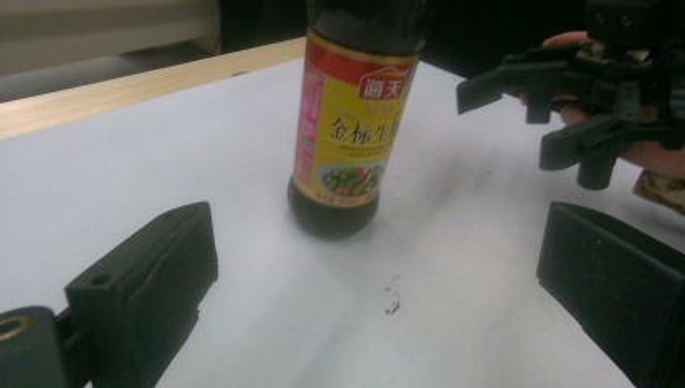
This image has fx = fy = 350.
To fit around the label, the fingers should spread 5.4 centimetres.
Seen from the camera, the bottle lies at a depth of 15.5 centimetres.
